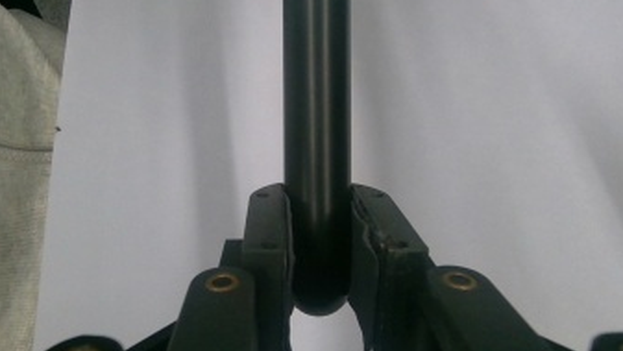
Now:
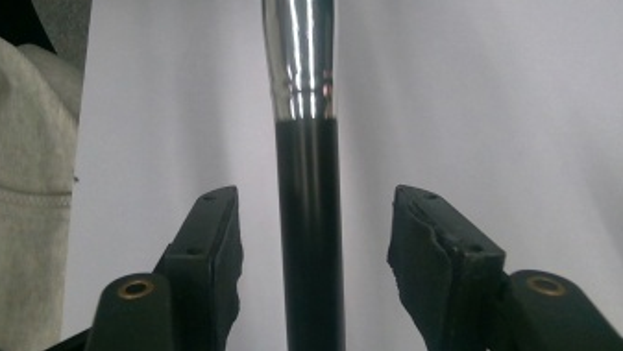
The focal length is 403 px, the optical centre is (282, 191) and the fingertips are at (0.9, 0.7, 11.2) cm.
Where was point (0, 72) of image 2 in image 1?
out of view
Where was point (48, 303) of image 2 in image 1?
[31, 258]
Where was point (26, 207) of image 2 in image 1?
[9, 161]
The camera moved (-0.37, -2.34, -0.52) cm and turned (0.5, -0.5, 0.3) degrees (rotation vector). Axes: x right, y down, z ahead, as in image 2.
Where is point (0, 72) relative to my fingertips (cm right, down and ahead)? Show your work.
Same point in image 1: out of view, so can't triangulate
Depth by eye ≈ 25.3 cm
Right of the camera ≈ -17.9 cm
Down from the camera ≈ -7.6 cm
Offset = (right, down, depth) − fingertips = (-17.9, -7.6, 25.3) − (0.9, 0.7, 11.2) = (-18.8, -8.3, 14.1) cm
Would closing now pinch that exact spot? no
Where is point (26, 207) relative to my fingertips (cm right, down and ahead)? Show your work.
Same point in image 1: (9, 161)
Lens distortion: small
With the camera's turn undone = (9, 161) rotated by (-0.5, 0.5, -0.3) degrees = (14, 166)
Parallax in y = 166 − 207 = -41 px
Pixels from centre = 166 − 191 = -25 px
Depth = (focal length × move down − pixels from centre × move ahead) / parallax = (403 × (-2.34) − (-25) × (-0.52)) / (-41) = (-943.02 − 13) / (-41) = -956.02 / (-41) = 23.3 cm
Right of the camera = (x − centre x) × depth / focal length = (26 − 282) × 23.3 / 403 = -14.8 cm
Down from the camera = (y − centre y) × depth / focal length = (207 − 191) × 23.3 / 403 = 0.9 cm
Offset = (right, down, depth) − fingertips = (-14.8, 0.9, 23.3) − (0.9, 0.7, 11.2) = (-15.7, 0.2, 12.1) cm
Would closing now pinch that exact spot? no
